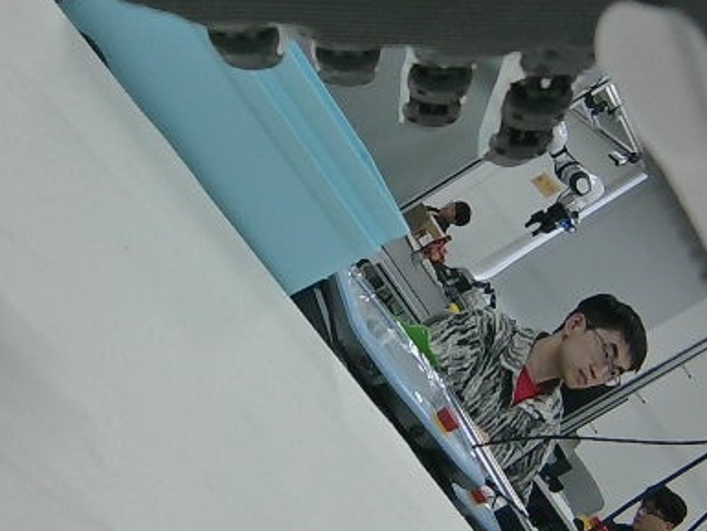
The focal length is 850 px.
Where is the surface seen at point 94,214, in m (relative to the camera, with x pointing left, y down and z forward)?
(0.137, -0.027, 0.447)

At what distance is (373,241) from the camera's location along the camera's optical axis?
2.396 feet

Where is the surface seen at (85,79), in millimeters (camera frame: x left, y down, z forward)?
(177, -122, 558)

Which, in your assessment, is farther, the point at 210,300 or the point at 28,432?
the point at 210,300

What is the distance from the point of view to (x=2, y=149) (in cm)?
39.1

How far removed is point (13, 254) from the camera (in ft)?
1.133

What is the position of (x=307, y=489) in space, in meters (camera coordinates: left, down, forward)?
(0.027, 0.134, 0.510)

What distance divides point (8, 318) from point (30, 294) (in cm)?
2.5

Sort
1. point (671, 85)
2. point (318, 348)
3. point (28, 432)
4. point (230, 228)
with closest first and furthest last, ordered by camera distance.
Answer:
1. point (671, 85)
2. point (28, 432)
3. point (230, 228)
4. point (318, 348)

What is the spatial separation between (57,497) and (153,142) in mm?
385

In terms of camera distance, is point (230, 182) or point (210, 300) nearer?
point (210, 300)

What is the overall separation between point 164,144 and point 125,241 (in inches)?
7.94

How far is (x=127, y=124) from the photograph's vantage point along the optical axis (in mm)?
589

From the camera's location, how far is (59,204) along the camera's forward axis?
0.414m

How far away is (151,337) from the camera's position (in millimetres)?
426

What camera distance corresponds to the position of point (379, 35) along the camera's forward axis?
9.2cm

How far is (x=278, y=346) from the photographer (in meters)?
0.626

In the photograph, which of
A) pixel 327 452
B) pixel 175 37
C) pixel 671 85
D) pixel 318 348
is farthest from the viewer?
pixel 318 348

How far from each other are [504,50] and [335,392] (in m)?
0.623

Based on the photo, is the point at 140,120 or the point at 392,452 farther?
the point at 392,452

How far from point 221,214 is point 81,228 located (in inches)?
10.55

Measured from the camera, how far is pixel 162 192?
0.578 metres

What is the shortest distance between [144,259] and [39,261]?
113 mm
